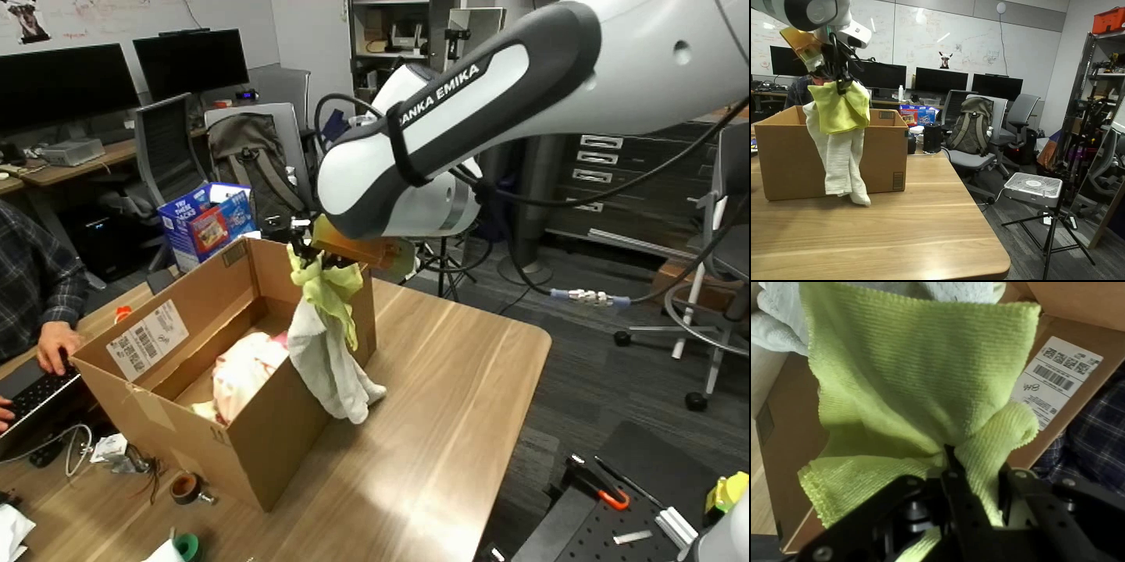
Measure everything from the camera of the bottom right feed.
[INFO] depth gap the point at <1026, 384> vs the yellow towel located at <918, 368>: 406 mm
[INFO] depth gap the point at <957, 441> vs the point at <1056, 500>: 48 mm
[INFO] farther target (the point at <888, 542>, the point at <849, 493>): The point at <849, 493>
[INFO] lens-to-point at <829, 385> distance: 163 mm
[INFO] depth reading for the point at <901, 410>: 157 mm
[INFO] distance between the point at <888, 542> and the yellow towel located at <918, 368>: 81 mm
